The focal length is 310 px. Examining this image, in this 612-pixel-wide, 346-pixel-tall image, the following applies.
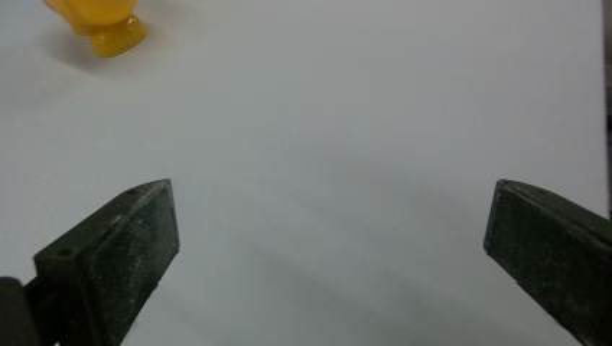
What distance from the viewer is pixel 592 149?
5.90 inches

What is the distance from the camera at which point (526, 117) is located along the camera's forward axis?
168mm

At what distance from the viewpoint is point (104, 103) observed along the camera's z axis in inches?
8.60

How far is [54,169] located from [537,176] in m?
0.26

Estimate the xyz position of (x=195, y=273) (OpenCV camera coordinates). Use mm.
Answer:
(-46, 42, 131)

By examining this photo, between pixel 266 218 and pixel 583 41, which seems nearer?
pixel 266 218

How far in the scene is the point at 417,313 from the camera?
112 mm

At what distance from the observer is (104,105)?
0.22 metres

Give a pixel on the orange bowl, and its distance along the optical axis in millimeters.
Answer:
(97,20), 237 millimeters

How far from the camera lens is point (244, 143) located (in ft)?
0.58

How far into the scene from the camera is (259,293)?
123 mm

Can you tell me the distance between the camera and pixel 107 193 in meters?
0.16

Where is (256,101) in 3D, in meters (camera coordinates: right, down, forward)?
(-0.032, -0.046, 0.202)

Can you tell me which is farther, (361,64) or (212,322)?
(361,64)

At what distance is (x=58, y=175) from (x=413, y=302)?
0.644ft

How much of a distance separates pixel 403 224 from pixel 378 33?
0.17 metres

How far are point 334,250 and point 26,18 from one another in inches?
16.75

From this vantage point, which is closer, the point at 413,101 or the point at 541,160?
the point at 541,160
